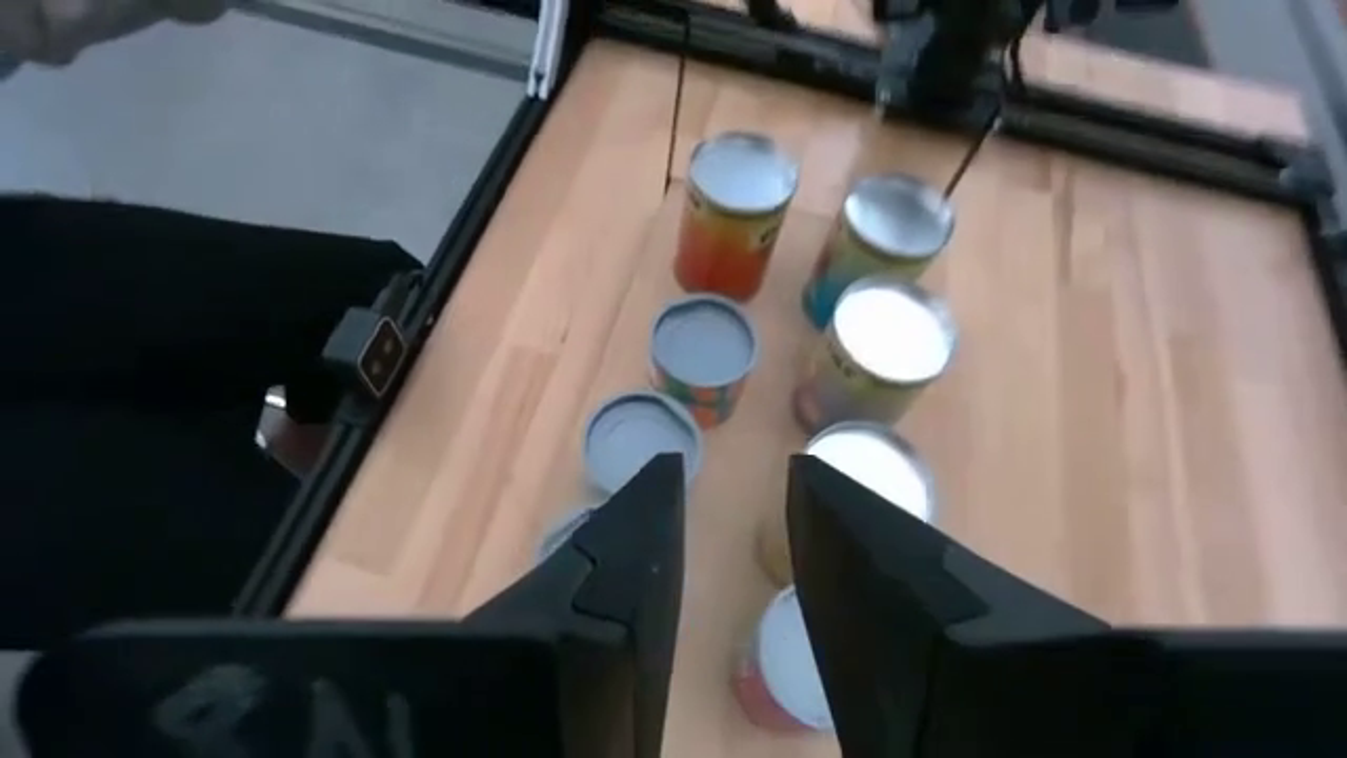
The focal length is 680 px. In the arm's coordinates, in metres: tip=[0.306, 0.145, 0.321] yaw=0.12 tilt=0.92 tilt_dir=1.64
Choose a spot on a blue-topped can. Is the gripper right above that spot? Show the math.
Blue-topped can: at (895, 220)
Spot straight below the gripper: (655, 715)
Gap right in the image: about 0.133 m
Gap up in the image: about 0.253 m
Image right, in the arm's axes = (cos(yaw), sin(yaw)) = (cos(0.12), sin(0.12)) = (0.993, 0.120)
Image up, in the arm's axes = (-sin(yaw), cos(yaw)) = (-0.120, 0.993)
Move = gap right * image right + gap up * image up = 0.133 * (0.993, 0.120) + 0.253 * (-0.120, 0.993) = (0.102, 0.267) m
New position = tip + move = (0.306, 0.145) + (0.102, 0.267) = (0.408, 0.412) m
Distance to move = sqrt(0.102^2 + 0.267^2) = 0.286 m
Lined up (within 0.02 m)? 0.286 >= 0.02, so no
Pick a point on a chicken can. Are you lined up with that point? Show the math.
Chicken can: at (741, 171)
Spot straight below the gripper: (655, 715)
Gap right in the image: about 0.042 m
Gap up in the image: about 0.284 m
Image right, in the arm's axes = (cos(yaw), sin(yaw)) = (cos(0.12), sin(0.12)) = (0.993, 0.120)
Image up, in the arm's axes = (-sin(yaw), cos(yaw)) = (-0.120, 0.993)
Move = gap right * image right + gap up * image up = 0.042 * (0.993, 0.120) + 0.284 * (-0.120, 0.993) = (0.008, 0.287) m
New position = tip + move = (0.306, 0.145) + (0.008, 0.287) = (0.314, 0.432) m
Distance to move = sqrt(0.008^2 + 0.287^2) = 0.287 m
Lined up (within 0.02 m)? 0.287 >= 0.02, so no
